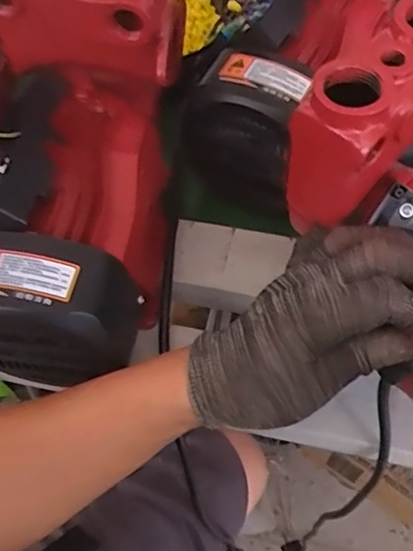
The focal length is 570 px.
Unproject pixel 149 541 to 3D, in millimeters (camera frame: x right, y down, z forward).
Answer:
(-53, 247, 525)

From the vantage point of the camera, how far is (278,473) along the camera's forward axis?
1086mm

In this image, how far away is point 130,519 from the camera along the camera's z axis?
1.788 feet

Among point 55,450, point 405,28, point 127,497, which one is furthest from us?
point 127,497

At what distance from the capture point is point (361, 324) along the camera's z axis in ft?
0.986

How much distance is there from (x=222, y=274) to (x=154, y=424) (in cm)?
16.7

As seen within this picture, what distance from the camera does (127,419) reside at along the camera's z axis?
341 mm

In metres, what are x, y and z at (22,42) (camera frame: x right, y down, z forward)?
(-0.144, -0.182, 0.453)

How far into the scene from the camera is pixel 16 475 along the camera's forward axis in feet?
1.128

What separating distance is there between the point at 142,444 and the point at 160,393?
38mm

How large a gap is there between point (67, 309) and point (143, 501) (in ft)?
0.979

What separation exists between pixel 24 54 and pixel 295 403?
36.6cm

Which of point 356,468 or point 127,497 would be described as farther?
point 356,468

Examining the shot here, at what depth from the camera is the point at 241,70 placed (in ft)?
1.331

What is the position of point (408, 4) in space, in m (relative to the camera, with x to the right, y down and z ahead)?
(0.110, -0.147, 0.310)

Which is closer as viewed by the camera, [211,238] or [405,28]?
[405,28]

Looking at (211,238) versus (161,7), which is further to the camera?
(211,238)

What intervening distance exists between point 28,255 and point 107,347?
0.288ft

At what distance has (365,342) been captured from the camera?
314 mm

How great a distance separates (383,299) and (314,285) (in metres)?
0.039

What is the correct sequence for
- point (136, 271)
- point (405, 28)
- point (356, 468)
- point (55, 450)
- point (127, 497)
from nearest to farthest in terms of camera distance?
1. point (405, 28)
2. point (55, 450)
3. point (136, 271)
4. point (127, 497)
5. point (356, 468)

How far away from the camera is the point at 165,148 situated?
1.558 feet

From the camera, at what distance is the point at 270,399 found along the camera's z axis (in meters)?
0.320
